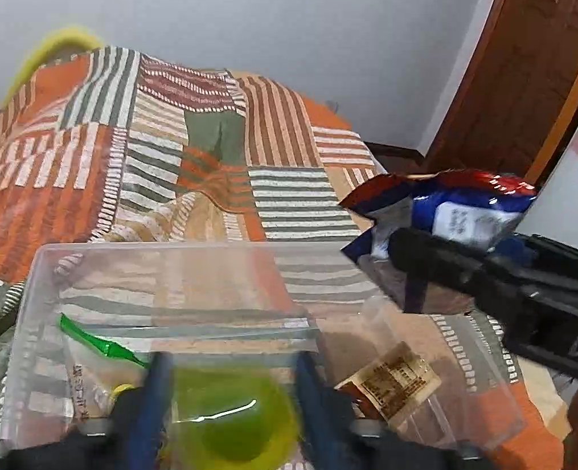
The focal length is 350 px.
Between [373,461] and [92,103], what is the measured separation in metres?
0.499

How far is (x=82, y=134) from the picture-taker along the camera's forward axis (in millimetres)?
366

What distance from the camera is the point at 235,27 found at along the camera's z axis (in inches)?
50.21

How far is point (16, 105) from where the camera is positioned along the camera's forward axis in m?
0.467

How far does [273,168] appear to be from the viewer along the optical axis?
1.746 ft

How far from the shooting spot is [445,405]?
0.754ft

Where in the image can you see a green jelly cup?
(239,434)

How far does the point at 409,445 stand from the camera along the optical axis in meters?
0.069

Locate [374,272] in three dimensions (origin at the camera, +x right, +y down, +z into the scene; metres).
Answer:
(0.042, 0.017, 0.166)

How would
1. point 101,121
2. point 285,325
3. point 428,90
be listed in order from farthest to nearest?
point 428,90
point 101,121
point 285,325

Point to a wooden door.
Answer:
(535,52)

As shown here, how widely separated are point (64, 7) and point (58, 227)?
46.09 inches

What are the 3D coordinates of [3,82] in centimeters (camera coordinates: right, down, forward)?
(-105.3, -63.8, 92.1)

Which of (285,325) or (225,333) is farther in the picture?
(285,325)

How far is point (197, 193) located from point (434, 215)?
0.315 m

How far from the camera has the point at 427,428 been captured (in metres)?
0.212

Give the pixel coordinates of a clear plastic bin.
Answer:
(171, 269)

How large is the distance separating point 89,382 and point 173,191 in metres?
0.324

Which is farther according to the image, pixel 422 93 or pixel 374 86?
pixel 422 93

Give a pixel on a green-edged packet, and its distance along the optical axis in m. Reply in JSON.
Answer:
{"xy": [100, 345], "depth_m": 0.147}

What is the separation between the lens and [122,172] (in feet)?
1.221
